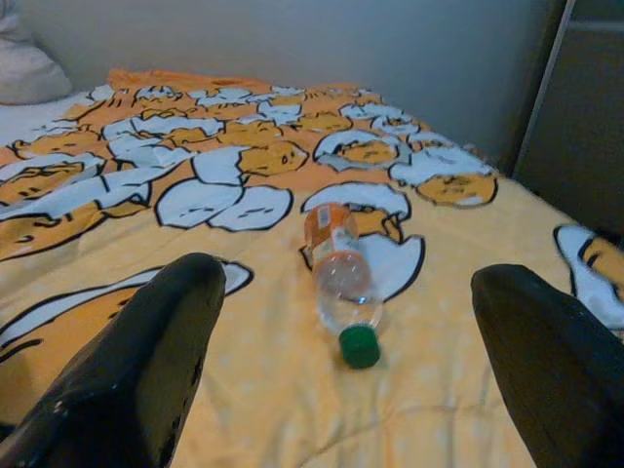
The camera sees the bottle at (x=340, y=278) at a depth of 14in.
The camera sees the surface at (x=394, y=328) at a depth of 13in.
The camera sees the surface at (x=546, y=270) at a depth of 16in.
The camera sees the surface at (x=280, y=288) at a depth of 15in.
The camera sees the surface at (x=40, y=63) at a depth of 41in.
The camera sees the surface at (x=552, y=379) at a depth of 3in.
